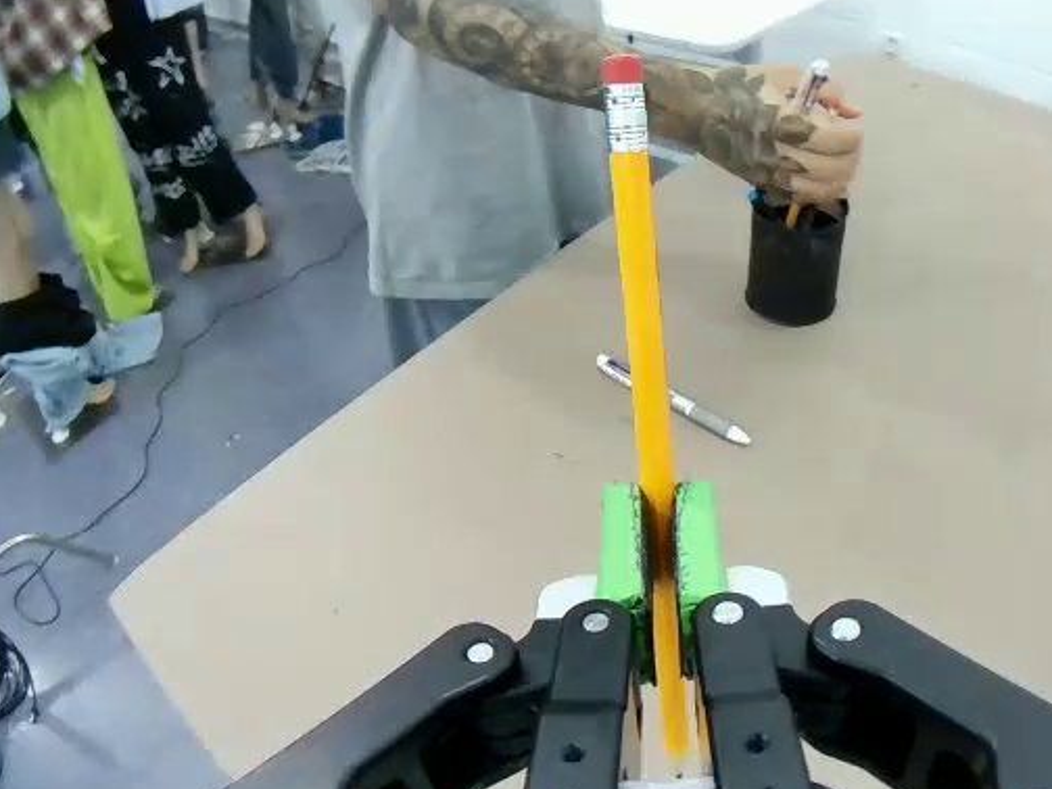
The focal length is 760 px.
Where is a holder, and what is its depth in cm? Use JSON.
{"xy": [796, 253], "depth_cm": 59.0}
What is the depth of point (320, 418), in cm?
182.7
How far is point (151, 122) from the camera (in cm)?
194.4
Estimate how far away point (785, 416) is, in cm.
55.7
